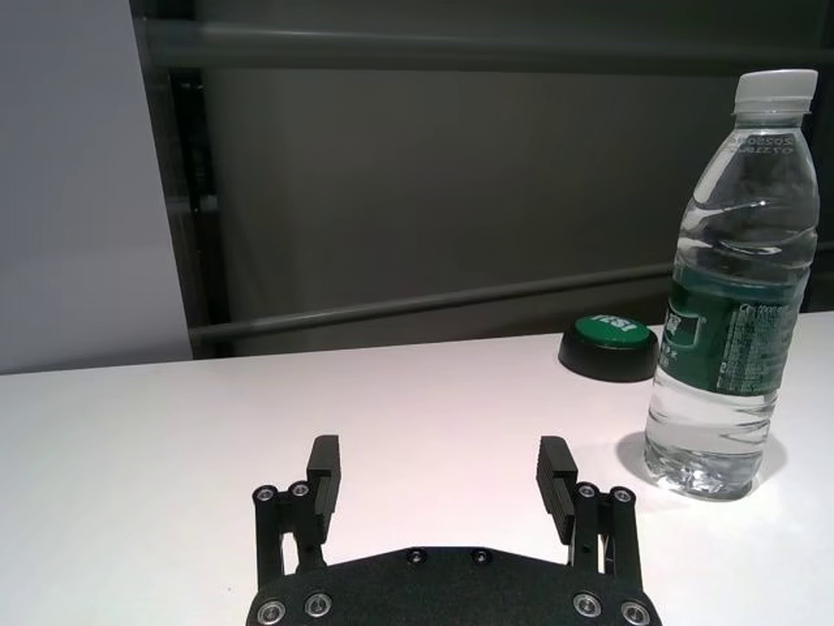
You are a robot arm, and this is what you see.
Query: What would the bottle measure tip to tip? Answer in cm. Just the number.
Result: 22.8
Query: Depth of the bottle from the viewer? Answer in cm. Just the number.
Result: 25.8
